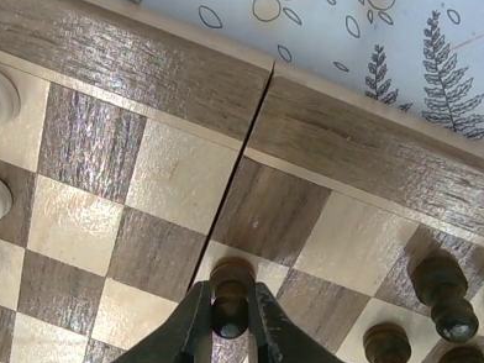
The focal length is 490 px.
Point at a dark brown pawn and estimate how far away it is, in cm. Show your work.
Position in the image: (385, 343)
Edge pixels: (364, 348), (410, 348)
Size in pixels = 410 − 364 = 46 px
Actual size ≈ 1.5 cm
Depth = focal length × actual size / size in pixels = 490 × 1.5 / 46 = 16.0 cm
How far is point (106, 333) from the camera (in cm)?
18.4
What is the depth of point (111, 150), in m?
0.147
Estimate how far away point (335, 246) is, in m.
0.154
